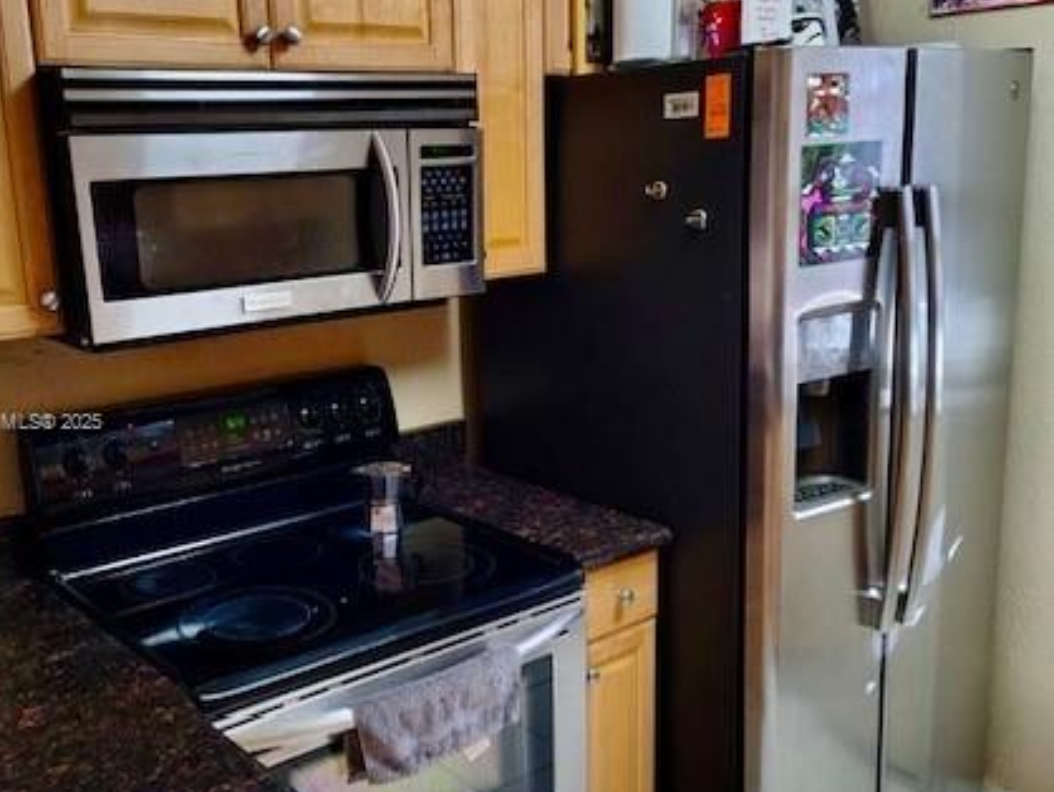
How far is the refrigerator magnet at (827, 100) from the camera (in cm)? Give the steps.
Edges: (827, 71), (825, 138)
True size ≈ 10.6 cm
Size in the image = √((827 - 825)² + (138 - 71)²) = 67 px
Focal length ≈ 1100 px
Distance from the camera = focal length · true size / size in the image = 1100 · 10.6 / 67 = 174.0 cm
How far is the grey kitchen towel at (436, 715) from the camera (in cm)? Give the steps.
Edges: (351, 750), (522, 683)
True size ≈ 27.6 cm
Size in the image = √((522 - 351)² + (750 - 683)²) = 184 px
Distance from the camera = focal length · true size / size in the image = 1100 · 27.6 / 184 = 165.0 cm
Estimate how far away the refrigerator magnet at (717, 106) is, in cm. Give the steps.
Edges: (718, 73), (716, 140)
True size ≈ 10.8 cm
Size in the image = √((718 - 716)² + (140 - 73)²) = 67 px
Distance from the camera = focal length · true size / size in the image = 1100 · 10.8 / 67 = 177.3 cm
